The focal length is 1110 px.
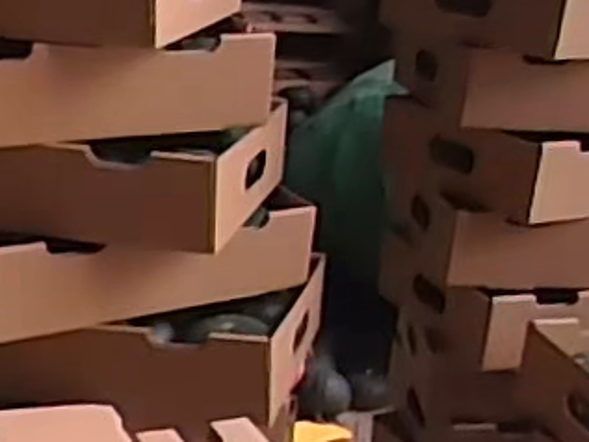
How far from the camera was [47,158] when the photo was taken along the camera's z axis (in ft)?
3.059

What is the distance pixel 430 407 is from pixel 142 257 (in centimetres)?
46.8

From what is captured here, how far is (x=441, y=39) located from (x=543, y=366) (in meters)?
0.372

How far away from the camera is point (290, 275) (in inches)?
43.08

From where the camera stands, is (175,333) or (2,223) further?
(175,333)

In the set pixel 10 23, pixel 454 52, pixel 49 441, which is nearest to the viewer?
pixel 49 441

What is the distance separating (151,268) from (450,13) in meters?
0.449

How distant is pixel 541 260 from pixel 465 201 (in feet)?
0.355

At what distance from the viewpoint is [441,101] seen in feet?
4.074

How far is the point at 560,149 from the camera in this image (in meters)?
1.146

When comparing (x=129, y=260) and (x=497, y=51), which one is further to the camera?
(x=497, y=51)

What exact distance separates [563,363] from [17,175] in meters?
0.532

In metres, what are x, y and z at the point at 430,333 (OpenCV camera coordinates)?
(0.156, 0.129, 1.275)

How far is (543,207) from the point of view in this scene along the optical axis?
1.142m

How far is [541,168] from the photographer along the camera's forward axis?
114.4 cm

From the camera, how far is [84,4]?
0.884m

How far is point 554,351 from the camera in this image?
107.6 centimetres

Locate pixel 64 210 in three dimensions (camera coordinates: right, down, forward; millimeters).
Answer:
(-198, -9, 953)

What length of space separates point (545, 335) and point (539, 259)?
0.140 metres

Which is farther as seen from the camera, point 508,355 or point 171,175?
point 508,355

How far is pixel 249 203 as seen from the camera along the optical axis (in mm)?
1037

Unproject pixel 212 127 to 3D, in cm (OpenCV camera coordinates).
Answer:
(-7.3, -8.4, 99.7)

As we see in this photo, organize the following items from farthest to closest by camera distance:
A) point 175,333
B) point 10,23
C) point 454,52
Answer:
point 454,52 > point 175,333 > point 10,23
